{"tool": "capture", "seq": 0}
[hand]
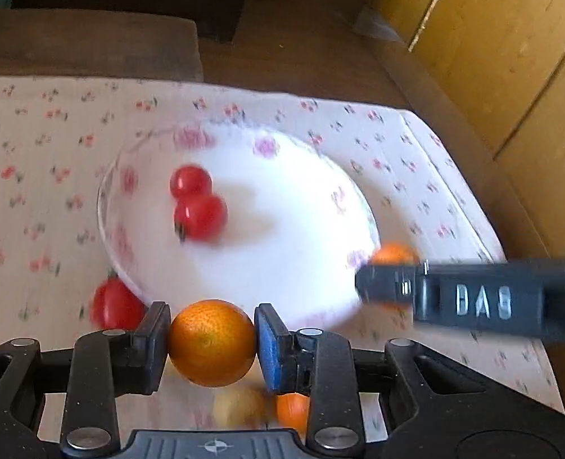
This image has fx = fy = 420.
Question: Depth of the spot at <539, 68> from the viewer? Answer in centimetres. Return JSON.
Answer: {"estimate_cm": 66.6}

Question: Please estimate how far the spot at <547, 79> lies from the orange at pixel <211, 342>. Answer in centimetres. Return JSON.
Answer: {"estimate_cm": 81.3}

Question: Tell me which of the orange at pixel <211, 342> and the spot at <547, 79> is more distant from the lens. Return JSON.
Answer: {"estimate": "spot at <547, 79>"}

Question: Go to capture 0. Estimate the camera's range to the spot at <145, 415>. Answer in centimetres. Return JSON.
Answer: {"estimate_cm": 19.6}

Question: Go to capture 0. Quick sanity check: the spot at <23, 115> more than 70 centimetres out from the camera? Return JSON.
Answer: {"estimate": false}

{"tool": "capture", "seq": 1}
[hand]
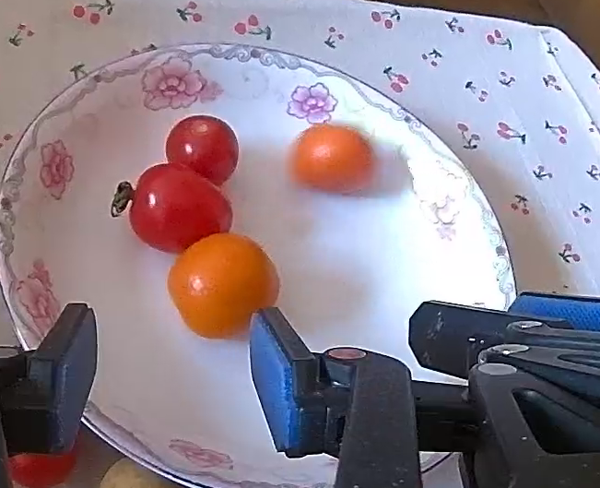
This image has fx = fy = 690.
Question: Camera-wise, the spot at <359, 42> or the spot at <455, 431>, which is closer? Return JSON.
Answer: {"estimate": "spot at <455, 431>"}

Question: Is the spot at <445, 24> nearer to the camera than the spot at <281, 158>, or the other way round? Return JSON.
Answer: {"estimate": "spot at <281, 158>"}

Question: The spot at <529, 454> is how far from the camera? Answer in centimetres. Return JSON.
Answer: {"estimate_cm": 7.7}

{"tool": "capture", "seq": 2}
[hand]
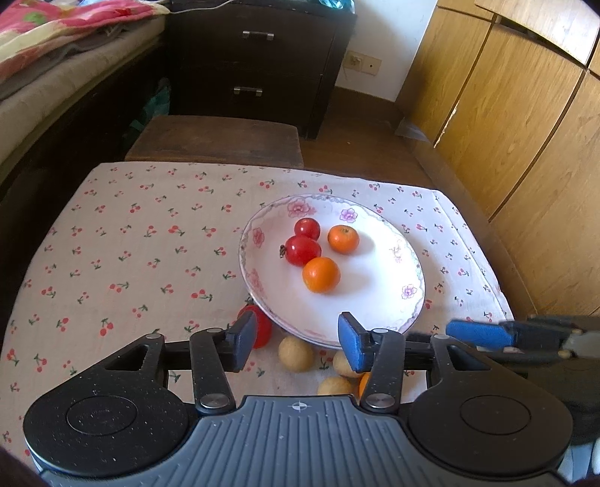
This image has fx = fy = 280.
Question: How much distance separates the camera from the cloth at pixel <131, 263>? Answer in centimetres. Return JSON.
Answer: {"estimate_cm": 24.1}

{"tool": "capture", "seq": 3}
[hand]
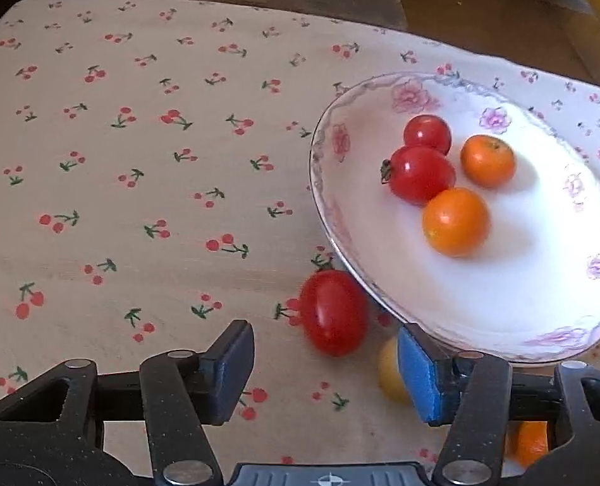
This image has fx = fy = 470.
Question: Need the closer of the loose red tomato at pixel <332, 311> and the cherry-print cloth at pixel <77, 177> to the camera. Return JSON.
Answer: {"estimate": "loose red tomato"}

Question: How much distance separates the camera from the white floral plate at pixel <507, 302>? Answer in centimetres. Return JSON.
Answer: {"estimate_cm": 22.2}

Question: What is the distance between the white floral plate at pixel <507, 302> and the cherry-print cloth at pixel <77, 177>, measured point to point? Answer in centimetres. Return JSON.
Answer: {"estimate_cm": 22.6}

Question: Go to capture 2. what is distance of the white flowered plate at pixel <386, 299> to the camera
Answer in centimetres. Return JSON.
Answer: {"estimate_cm": 27.2}

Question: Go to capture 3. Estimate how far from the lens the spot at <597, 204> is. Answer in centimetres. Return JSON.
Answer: {"estimate_cm": 24.5}

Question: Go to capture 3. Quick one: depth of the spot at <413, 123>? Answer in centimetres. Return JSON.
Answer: {"estimate_cm": 24.9}

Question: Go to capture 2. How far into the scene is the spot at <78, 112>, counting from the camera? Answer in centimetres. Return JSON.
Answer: {"estimate_cm": 29.5}

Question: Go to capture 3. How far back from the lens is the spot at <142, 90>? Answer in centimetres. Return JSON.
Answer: {"estimate_cm": 26.1}

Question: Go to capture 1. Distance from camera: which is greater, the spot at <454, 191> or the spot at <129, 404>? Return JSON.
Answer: {"estimate": "spot at <454, 191>"}

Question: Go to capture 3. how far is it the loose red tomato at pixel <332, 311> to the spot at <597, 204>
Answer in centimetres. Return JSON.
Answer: {"estimate_cm": 18.3}

